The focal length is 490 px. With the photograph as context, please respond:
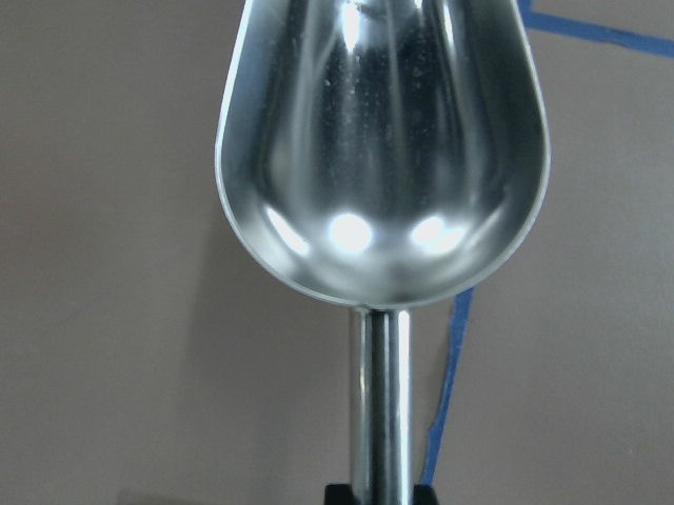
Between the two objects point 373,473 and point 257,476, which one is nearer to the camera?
point 373,473

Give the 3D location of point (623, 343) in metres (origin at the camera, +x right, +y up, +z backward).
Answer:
(0.174, -0.057, -0.297)

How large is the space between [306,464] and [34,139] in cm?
25.7

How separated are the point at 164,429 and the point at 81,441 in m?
0.052

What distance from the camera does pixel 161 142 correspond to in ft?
0.958

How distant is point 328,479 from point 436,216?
0.211 meters

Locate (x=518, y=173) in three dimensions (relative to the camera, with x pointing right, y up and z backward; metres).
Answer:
(0.056, 0.024, -0.150)

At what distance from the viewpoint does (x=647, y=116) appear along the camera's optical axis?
0.292 m

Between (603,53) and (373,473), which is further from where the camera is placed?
(603,53)

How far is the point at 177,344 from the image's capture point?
297 mm

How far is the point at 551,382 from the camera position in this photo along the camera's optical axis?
298 mm

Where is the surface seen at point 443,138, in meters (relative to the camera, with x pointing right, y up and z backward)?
(0.036, 0.038, -0.166)

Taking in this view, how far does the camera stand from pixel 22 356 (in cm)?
29.7

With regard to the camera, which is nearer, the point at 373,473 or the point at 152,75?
the point at 373,473

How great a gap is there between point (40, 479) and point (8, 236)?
151 mm

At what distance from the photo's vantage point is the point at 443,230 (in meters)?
0.155

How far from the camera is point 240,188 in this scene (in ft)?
0.489

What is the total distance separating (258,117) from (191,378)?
0.637 feet

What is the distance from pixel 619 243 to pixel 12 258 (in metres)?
0.368

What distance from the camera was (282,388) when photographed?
298 mm

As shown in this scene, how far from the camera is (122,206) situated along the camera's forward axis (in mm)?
294
